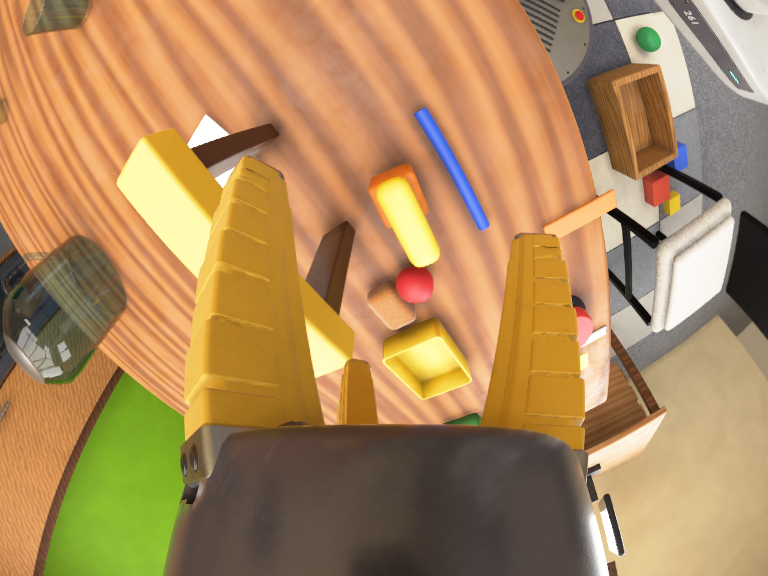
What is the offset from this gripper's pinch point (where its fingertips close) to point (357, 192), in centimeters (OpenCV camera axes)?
(-3.1, -10.5, 19.4)

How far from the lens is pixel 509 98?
10.14 inches

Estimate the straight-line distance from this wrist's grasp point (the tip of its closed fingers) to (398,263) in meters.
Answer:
0.254

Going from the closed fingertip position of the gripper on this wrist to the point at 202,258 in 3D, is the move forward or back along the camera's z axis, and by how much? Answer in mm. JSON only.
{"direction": "forward", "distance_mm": 21}

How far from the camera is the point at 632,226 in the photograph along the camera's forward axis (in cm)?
77.7

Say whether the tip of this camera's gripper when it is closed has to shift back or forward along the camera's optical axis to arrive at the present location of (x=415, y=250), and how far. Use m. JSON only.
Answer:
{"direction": "forward", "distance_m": 0.154}

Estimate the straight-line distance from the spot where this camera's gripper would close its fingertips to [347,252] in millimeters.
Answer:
175

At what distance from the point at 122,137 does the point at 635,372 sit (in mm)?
2119

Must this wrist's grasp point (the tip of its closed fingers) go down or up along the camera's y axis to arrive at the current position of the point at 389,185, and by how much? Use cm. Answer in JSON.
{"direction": "up", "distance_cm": 8.7}

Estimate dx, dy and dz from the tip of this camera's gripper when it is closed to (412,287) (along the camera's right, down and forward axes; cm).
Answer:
(3.4, 0.6, 21.8)

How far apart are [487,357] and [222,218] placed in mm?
512

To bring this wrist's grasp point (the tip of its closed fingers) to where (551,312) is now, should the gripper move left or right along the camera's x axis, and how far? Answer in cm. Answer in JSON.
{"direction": "right", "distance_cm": 5.0}

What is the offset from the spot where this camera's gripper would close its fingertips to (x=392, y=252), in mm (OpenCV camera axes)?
(11, -40, 242)

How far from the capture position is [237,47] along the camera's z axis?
0.218 meters

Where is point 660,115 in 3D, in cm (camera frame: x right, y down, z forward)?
(115.4, -72.0, 67.5)

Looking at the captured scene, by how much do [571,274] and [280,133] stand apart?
17.75 inches

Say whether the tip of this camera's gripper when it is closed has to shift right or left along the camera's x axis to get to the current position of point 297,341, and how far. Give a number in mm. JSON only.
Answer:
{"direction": "left", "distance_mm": 20}

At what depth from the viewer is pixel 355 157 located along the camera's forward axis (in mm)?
305

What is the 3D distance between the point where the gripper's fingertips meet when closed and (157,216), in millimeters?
144

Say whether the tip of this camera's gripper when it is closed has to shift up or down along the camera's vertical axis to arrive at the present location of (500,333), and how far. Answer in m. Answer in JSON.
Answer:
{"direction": "down", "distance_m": 0.019}
